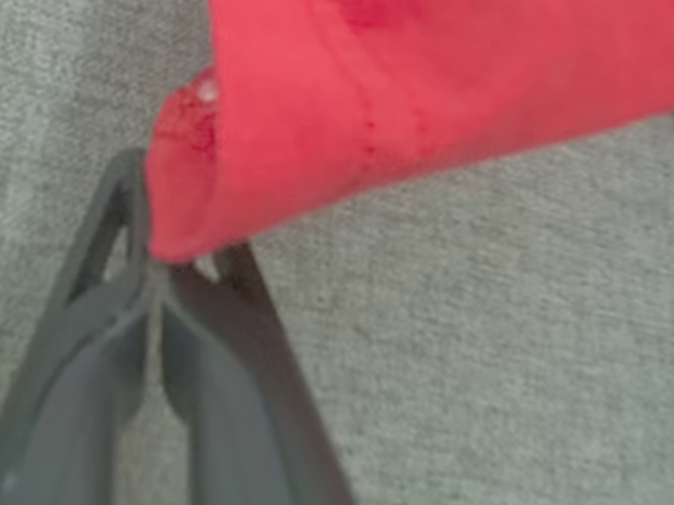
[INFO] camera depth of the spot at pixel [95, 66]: 0.104 meters
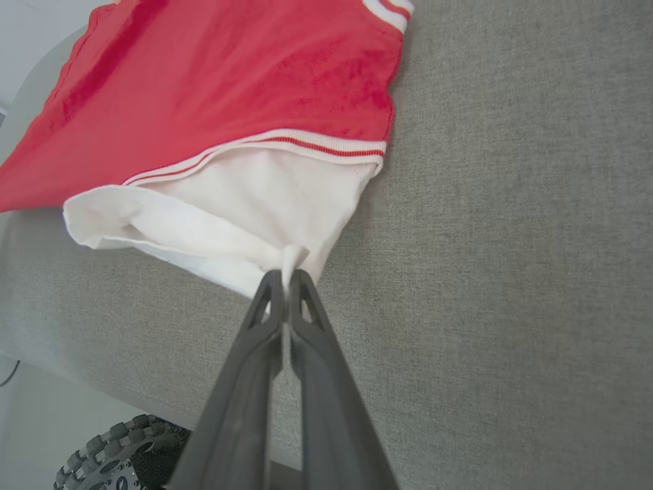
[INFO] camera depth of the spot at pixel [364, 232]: 0.162 meters
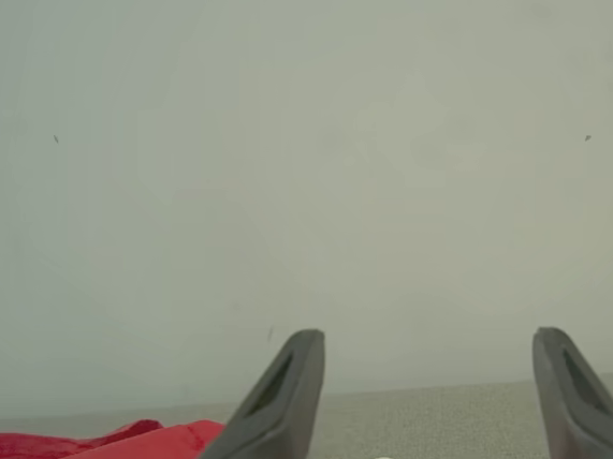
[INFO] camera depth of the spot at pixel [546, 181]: 0.525 meters
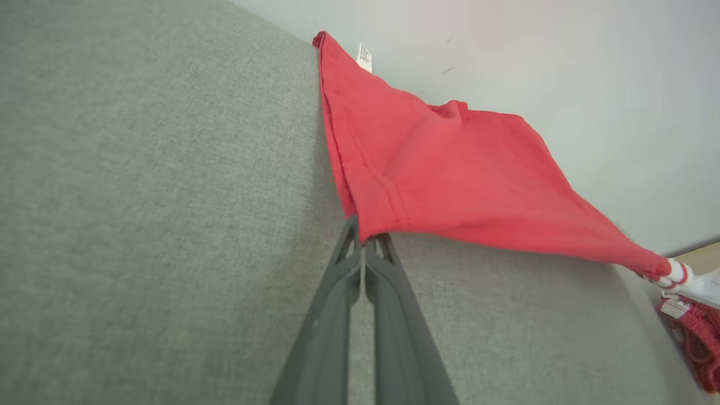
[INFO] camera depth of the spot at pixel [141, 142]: 0.118 meters
